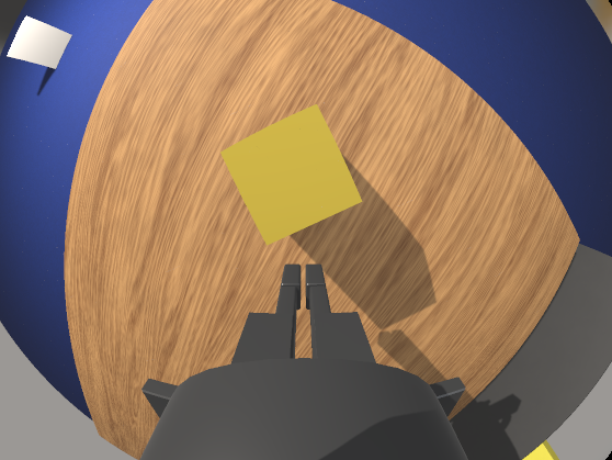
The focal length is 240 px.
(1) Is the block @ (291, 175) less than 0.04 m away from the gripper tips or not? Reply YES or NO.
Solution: NO
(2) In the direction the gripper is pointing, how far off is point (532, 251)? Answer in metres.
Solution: 0.053 m
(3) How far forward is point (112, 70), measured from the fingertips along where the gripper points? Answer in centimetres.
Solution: 5.7 cm
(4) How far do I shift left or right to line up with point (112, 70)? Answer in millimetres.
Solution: left 215 mm
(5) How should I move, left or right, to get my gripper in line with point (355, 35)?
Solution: right
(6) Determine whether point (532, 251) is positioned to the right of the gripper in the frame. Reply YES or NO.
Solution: YES
